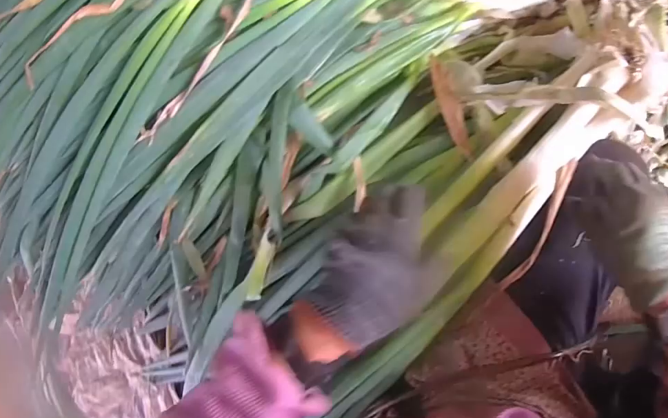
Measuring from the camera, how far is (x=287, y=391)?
0.288m

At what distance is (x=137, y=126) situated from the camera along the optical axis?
0.389 m

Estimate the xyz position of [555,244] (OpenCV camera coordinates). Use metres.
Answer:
(0.232, 0.039, 0.402)

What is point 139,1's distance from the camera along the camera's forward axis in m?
0.369

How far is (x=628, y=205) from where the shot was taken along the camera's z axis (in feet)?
0.936

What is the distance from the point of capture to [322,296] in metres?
0.326

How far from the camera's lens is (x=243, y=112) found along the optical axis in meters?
0.430

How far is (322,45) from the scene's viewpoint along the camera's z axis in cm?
44.0

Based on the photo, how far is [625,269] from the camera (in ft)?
0.947

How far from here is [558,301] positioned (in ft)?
1.346

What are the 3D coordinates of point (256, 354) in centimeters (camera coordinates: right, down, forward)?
(-6.3, 10.7, 30.4)

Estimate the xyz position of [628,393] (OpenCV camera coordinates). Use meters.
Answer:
(0.319, 0.217, 0.359)
